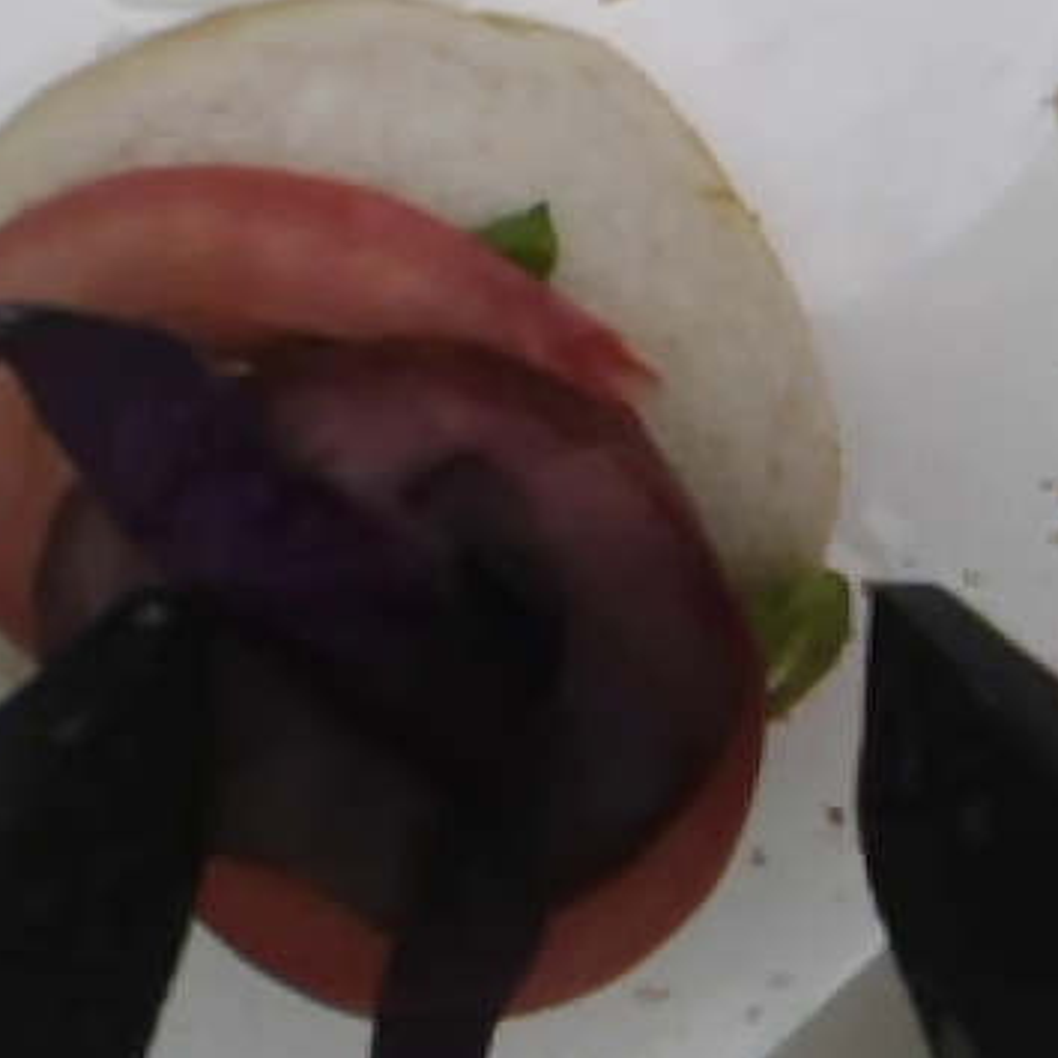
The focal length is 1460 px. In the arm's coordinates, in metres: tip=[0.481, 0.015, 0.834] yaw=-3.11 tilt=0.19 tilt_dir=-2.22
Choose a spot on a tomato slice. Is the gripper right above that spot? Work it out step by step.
Tomato slice: at (213, 276)
Going straight down, the gripper lands at: (540, 688)
Offset right in the picture ~ -0.026 m
Offset up in the picture ~ 0.033 m
Picture right, in the arm's axes = (cos(yaw), sin(yaw)) = (cos(-3.11), sin(-3.11)) = (-1.000, -0.032)
Picture up, in the arm's axes = (-sin(yaw), cos(yaw)) = (0.032, -1.000)
Move = offset right * picture right + offset up * picture up = -0.026 * (-1.000, -0.032) + 0.033 * (0.032, -1.000) = (0.027, -0.032) m
Goal = tip + move = (0.481, 0.015) + (0.027, -0.032) = (0.508, -0.017) m
Length of the move = sqrt(0.027**2 + (-0.032)**2) = 0.042 m
Lined up (within 0.02 m)? 0.042 >= 0.02, so no
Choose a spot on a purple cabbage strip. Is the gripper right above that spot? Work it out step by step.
Purple cabbage strip: at (243, 527)
Going straight down, the gripper lands at: (540, 688)
Offset right in the picture ~ -0.024 m
Offset up in the picture ~ 0.016 m
Picture right, in the arm's axes = (cos(yaw), sin(yaw)) = (cos(-3.11), sin(-3.11)) = (-1.000, -0.032)
Picture up, in the arm's axes = (-sin(yaw), cos(yaw)) = (0.032, -1.000)
Move = offset right * picture right + offset up * picture up = -0.024 * (-1.000, -0.032) + 0.016 * (0.032, -1.000) = (0.025, -0.015) m
Goal = tip + move = (0.481, 0.015) + (0.025, -0.015) = (0.506, 0.000) m
Length of the move = sqrt(0.025**2 + (-0.015)**2) = 0.029 m
Lined up (within 0.02 m)? 0.029 >= 0.02, so no
